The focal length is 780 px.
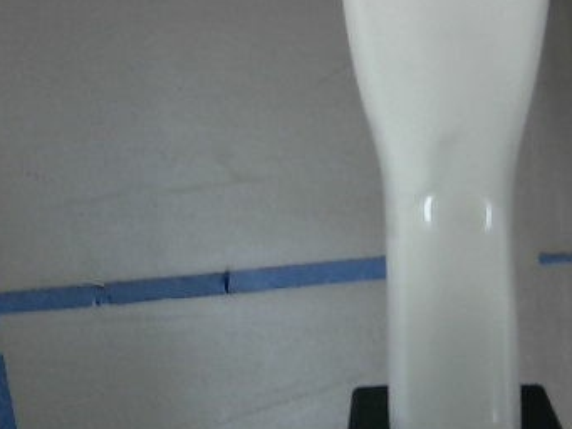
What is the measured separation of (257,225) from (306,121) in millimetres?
50

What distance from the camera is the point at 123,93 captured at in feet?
1.11

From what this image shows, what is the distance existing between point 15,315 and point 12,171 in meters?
0.07

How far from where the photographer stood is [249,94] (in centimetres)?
32.9

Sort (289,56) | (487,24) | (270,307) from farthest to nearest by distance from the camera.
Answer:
(270,307) → (289,56) → (487,24)

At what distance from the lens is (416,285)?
0.440ft

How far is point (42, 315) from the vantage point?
1.204 ft

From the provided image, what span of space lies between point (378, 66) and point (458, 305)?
1.72 inches

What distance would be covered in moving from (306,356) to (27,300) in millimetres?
125

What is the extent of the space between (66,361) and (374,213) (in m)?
0.15

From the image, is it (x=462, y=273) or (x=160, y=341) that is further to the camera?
(x=160, y=341)

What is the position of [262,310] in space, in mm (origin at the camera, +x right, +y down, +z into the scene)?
(-10, 42, 351)

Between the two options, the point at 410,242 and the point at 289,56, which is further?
the point at 289,56

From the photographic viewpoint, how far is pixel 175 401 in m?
0.37

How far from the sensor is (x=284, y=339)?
35.2cm

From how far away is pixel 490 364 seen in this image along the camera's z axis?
13.3 centimetres

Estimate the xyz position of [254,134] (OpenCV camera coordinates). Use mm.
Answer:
(-13, -34, 332)

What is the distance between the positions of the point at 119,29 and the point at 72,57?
0.078 feet

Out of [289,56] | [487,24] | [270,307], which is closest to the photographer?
[487,24]

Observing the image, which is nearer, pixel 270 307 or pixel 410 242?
pixel 410 242

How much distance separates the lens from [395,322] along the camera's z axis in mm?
138

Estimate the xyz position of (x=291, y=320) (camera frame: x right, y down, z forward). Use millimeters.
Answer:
(3, 47, 350)

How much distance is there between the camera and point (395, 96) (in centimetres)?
13.3
